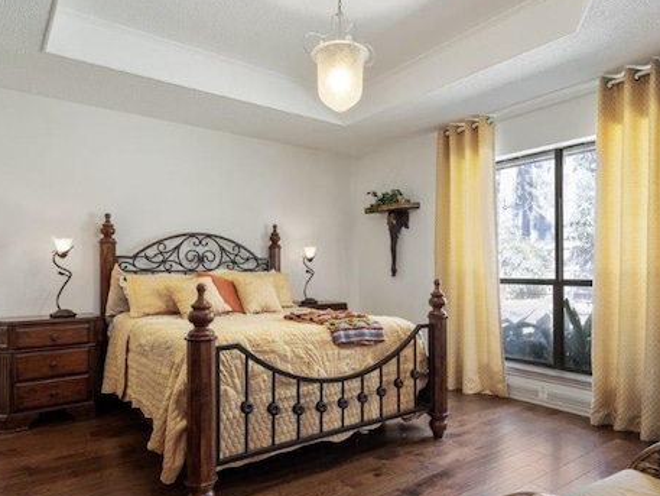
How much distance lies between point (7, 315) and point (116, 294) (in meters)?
0.76

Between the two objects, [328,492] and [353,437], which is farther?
[353,437]

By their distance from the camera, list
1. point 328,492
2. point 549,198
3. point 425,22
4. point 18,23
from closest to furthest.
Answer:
point 328,492 < point 18,23 < point 425,22 < point 549,198

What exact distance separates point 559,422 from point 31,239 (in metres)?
4.11

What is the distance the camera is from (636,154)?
314cm

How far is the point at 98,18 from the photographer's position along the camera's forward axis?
301cm

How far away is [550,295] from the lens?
3871 millimetres

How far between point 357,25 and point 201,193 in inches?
82.0

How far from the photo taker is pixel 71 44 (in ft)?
9.70

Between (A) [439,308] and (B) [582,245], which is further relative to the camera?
(B) [582,245]

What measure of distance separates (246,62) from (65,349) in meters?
2.49

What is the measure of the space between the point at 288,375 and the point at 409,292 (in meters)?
2.68

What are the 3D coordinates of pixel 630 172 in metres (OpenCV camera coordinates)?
(1.98, -0.49, 3.14)

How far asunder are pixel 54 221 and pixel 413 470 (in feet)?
10.5

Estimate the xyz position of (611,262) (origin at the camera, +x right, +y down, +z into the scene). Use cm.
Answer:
(194, 10, 324)

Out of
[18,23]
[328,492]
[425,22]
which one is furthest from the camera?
[425,22]

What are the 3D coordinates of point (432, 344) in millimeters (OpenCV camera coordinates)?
(659, 626, 2994)

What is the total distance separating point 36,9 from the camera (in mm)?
2473

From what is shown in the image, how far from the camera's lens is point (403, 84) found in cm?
378

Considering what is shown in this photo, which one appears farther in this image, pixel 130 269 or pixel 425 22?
pixel 130 269

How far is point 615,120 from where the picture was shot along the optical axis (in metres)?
3.28

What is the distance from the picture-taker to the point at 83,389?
331 centimetres

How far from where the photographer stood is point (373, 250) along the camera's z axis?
529 centimetres
